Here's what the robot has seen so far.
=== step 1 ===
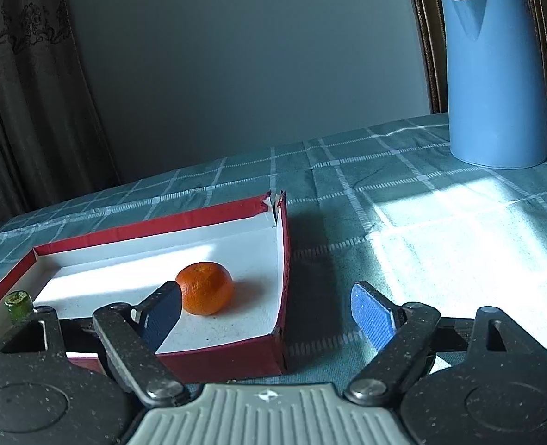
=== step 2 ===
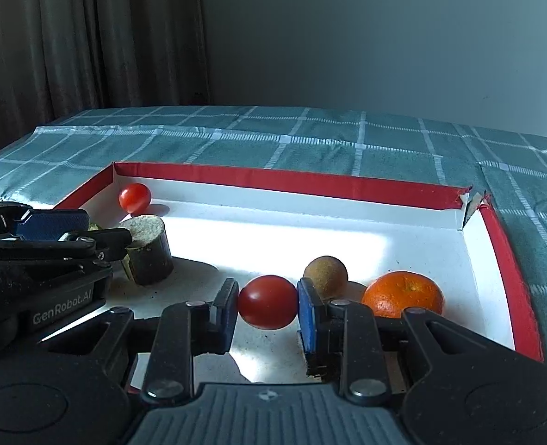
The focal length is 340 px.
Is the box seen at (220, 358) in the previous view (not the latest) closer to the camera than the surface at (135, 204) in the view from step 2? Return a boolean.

True

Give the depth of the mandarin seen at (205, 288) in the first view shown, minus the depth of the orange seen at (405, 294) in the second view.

0.085 m.

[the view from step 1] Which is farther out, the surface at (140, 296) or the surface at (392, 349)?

The surface at (140, 296).

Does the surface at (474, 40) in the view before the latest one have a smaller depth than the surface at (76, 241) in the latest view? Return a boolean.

False

